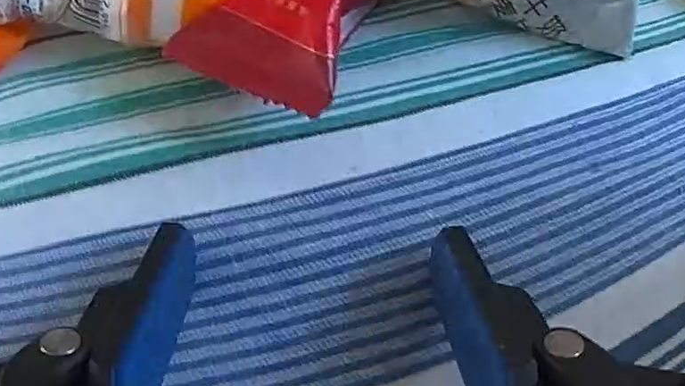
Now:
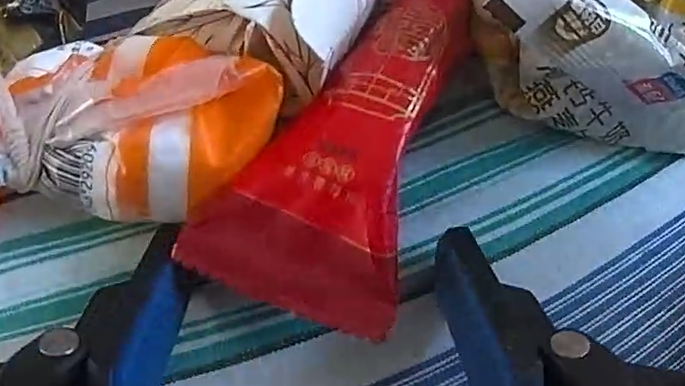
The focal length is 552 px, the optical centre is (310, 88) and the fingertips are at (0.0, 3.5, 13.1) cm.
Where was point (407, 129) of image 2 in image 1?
out of view
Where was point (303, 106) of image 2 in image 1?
out of view
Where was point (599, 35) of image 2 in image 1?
out of view
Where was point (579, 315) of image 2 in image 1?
[509, 160]
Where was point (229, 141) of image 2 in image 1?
out of view
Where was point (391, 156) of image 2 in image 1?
out of view
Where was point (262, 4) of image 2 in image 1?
out of view
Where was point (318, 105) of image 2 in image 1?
out of view
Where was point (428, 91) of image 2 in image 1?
out of view
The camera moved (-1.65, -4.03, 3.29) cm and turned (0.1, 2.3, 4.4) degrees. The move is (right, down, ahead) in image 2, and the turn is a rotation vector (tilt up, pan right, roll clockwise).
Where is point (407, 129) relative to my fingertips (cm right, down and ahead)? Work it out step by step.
Match in image 1: out of view, so can't triangulate
Estimated depth ≈ 11.8 cm
Right of the camera = (x - centre x) × depth / focal length = (407 - 310) × 11.8 / 552 = 2.1 cm
Down from the camera = (y - centre y) × depth / focal length = (129 - 88) × 11.8 / 552 = 0.9 cm
From the fingertips = (right, down, depth) - fingertips = (2.1, 0.9, 11.8) - (0.0, 3.5, 13.1) = (2.1, -2.6, -1.3) cm
Between the fingers? no
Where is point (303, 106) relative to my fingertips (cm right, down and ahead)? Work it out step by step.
Match in image 1: out of view, so can't triangulate
Estimated depth ≈ 12.4 cm
Right of the camera = (x - centre x) × depth / focal length = (303 - 310) × 12.4 / 552 = -0.2 cm
Down from the camera = (y - centre y) × depth / focal length = (106 - 88) × 12.4 / 552 = 0.4 cm
From the fingertips = (right, down, depth) - fingertips = (-0.2, 0.4, 12.4) - (0.0, 3.5, 13.1) = (-0.2, -3.1, -0.7) cm
Between the fingers? no
